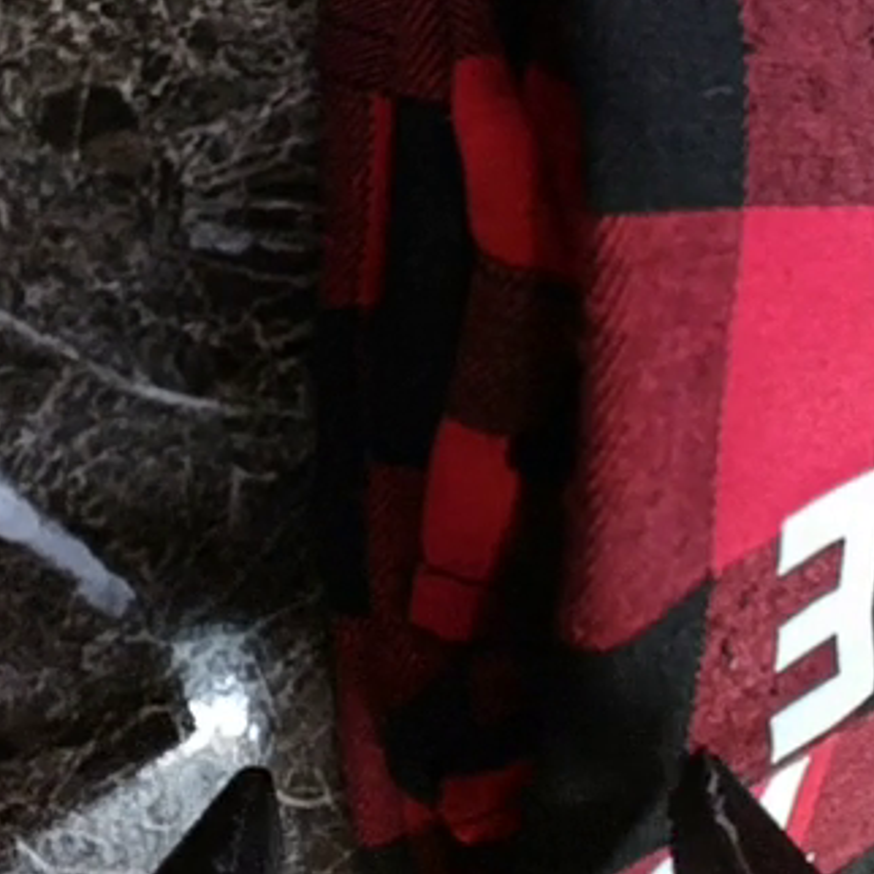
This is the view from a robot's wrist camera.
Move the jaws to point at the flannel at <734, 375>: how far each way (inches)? 1.0 inches right, then 1.8 inches up
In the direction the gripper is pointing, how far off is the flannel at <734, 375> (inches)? 0.7 inches
